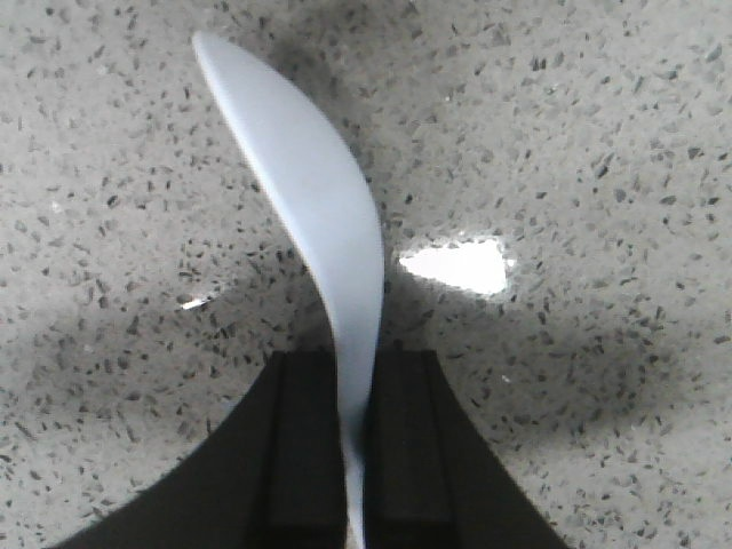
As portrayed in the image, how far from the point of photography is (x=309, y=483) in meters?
0.077

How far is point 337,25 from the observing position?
4.56 inches

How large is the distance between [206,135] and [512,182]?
6.7 centimetres

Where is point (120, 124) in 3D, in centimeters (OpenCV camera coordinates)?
(-4.9, -2.7, 12.0)

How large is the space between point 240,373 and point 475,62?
0.281 ft

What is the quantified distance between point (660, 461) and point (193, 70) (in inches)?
5.45

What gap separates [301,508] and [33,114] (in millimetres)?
98

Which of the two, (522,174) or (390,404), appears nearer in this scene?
(390,404)

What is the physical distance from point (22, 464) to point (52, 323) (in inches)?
1.42

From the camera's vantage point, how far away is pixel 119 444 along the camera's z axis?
13.3cm

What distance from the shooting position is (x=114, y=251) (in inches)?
4.91

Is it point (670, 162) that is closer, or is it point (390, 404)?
point (390, 404)

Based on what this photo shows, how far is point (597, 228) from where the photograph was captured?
0.125 metres

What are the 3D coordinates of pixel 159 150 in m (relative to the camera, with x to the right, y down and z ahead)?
(-0.041, -0.022, 0.121)

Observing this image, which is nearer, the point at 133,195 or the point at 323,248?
the point at 323,248

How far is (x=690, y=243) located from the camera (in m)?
0.126

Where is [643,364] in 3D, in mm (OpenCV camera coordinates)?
(67, 26, 131)

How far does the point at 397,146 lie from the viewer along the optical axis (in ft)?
0.395

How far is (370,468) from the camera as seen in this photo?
0.089 metres

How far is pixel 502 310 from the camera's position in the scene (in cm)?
12.8

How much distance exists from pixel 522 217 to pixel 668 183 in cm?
3.2
